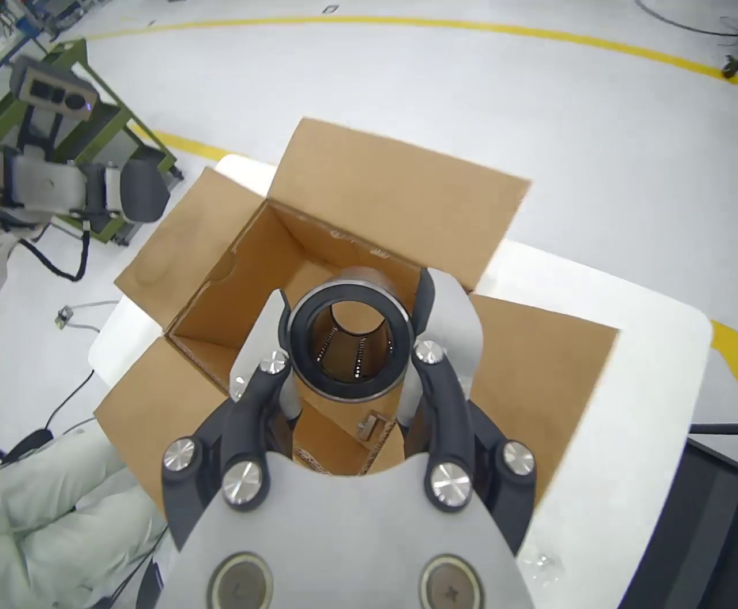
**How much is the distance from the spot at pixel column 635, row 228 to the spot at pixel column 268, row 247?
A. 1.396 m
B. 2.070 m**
A. 1.396 m

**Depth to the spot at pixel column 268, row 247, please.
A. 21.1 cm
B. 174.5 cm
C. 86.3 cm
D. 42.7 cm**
D. 42.7 cm

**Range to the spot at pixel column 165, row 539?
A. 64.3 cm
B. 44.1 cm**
A. 64.3 cm

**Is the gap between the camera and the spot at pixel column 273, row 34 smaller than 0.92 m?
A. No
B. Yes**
A. No

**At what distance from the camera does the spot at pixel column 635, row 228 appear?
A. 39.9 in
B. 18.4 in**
A. 39.9 in

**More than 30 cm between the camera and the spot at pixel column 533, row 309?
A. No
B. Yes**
A. No

